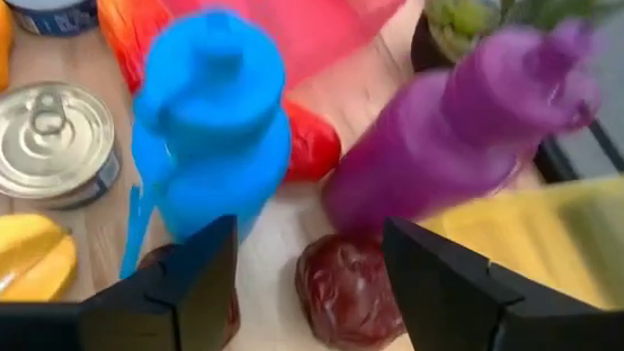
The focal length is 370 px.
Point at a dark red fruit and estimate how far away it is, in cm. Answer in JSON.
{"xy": [349, 285], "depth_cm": 21.8}
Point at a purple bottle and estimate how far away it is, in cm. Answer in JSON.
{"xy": [469, 133], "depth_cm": 16.5}
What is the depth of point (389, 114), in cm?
20.2
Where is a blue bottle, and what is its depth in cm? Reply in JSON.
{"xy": [215, 122], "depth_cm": 11.4}
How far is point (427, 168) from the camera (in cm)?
18.2
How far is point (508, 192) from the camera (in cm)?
34.0
